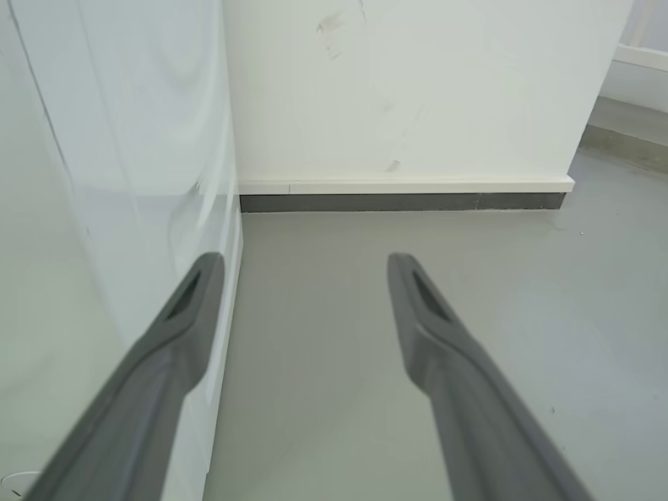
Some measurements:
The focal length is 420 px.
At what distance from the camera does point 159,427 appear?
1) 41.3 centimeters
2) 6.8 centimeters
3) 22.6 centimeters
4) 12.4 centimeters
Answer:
2
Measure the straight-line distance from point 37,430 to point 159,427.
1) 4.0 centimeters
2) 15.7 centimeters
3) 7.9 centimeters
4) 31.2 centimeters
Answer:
4
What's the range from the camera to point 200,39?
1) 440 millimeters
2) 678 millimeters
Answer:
1
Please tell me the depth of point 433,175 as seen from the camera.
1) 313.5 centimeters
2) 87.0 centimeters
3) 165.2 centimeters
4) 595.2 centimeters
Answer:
2
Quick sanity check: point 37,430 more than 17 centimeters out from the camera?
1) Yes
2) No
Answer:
1
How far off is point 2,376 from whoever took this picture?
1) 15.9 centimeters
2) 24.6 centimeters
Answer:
2
